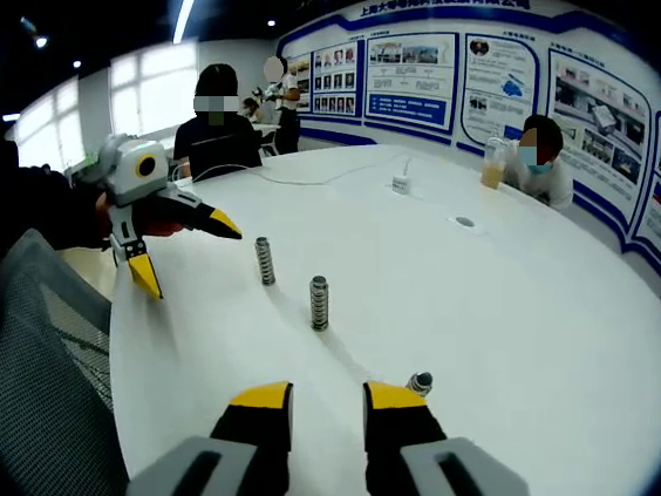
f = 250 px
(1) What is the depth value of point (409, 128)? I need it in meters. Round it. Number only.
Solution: 2.3
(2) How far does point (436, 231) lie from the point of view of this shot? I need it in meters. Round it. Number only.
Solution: 0.4
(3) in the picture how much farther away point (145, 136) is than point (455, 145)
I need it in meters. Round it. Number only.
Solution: 1.2
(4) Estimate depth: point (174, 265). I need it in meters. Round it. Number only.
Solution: 0.3
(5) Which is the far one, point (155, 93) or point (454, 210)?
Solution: point (155, 93)
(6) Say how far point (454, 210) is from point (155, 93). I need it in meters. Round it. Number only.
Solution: 4.9
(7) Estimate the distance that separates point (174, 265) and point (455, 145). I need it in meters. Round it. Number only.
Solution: 2.4
